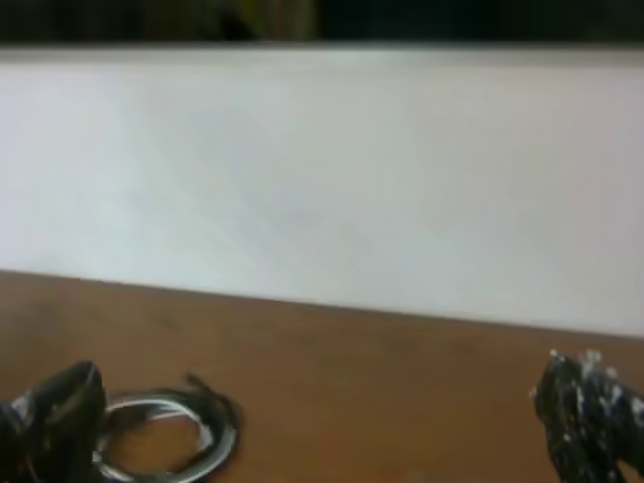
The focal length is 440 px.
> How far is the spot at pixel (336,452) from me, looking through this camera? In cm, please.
39.3
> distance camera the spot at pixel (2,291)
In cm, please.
66.2
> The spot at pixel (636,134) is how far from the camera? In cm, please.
55.2
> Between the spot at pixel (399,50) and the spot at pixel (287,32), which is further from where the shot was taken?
spot at pixel (287,32)
